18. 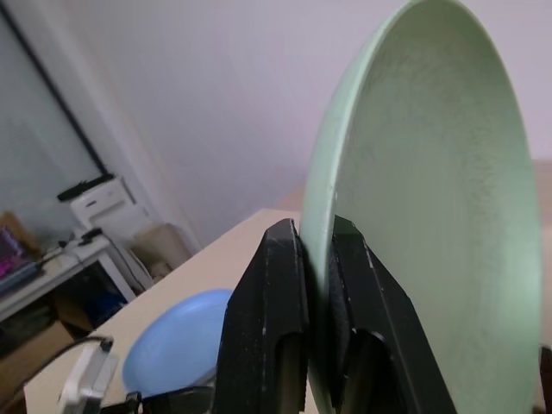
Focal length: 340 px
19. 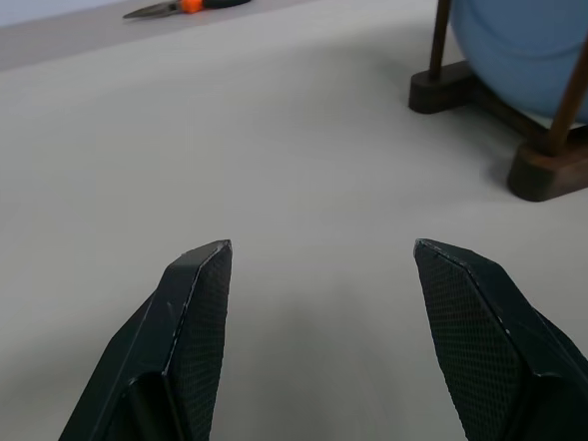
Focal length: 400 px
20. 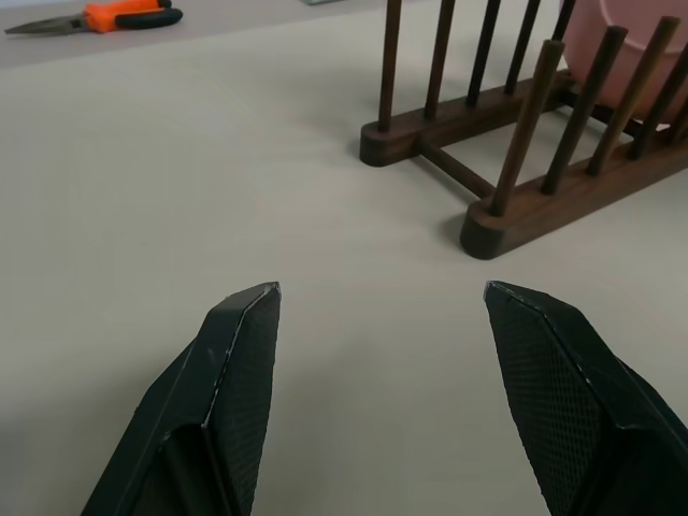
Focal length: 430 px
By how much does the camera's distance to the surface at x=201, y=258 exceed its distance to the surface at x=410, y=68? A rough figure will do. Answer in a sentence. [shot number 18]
The surface at x=201, y=258 sits 64 cm further back.
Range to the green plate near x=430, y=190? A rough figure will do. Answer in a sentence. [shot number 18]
I'd say 15 cm.
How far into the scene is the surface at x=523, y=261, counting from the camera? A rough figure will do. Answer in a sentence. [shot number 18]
That's 19 cm.
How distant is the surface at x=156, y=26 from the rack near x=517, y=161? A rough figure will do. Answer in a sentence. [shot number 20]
That's roughly 42 cm.
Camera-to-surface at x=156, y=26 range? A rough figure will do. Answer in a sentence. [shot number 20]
It's 43 cm away.
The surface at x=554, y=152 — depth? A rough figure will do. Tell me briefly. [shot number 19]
Estimated at 18 cm.
